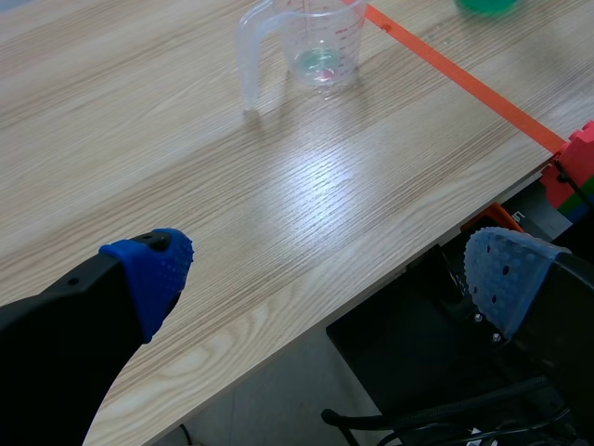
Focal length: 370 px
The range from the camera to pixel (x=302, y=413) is 89.7 cm.
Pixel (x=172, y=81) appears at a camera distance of 40.2 cm.
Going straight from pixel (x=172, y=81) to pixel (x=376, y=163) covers 24.6 cm.
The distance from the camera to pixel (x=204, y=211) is 31.9 cm.
